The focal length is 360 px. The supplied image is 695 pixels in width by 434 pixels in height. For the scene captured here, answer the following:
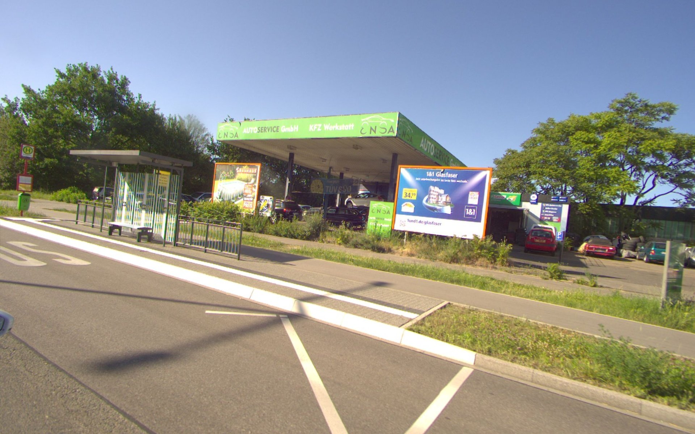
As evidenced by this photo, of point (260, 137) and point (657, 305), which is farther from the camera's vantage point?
point (260, 137)

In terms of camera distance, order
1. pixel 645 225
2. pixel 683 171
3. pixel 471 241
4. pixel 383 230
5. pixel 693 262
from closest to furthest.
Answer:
1. pixel 471 241
2. pixel 383 230
3. pixel 693 262
4. pixel 683 171
5. pixel 645 225

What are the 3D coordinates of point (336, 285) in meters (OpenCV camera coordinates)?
(-0.28, 1.23, 7.84)

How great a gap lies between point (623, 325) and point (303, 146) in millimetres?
18576

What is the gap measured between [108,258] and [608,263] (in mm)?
23351

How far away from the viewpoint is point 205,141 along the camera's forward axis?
4848 centimetres

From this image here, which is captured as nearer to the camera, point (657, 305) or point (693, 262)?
point (657, 305)

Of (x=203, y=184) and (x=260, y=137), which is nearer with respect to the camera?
(x=260, y=137)

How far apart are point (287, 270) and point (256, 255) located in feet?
7.65

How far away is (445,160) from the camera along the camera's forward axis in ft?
72.9

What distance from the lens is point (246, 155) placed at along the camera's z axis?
4665 centimetres

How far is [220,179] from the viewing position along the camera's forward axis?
2096 cm

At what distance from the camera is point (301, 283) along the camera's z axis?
7.67 m

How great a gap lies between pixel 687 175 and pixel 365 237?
3312cm

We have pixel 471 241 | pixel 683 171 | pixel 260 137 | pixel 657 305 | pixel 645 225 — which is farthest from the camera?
pixel 645 225

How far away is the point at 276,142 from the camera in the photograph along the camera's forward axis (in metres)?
22.2

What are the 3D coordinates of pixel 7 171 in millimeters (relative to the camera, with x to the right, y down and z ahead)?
(-36197, -5629, 37865)

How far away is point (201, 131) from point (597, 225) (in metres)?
46.5

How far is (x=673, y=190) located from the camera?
33.3 meters

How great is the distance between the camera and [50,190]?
3505 cm

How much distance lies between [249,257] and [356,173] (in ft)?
66.7

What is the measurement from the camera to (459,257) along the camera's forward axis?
13372mm

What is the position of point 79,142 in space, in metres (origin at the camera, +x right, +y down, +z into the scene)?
(-28.77, -8.67, 38.05)
